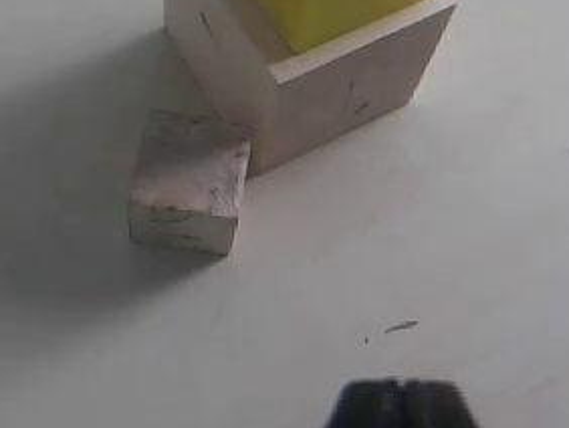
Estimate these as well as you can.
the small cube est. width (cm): 3.9
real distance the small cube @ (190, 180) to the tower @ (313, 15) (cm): 7.9
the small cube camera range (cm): 35.9
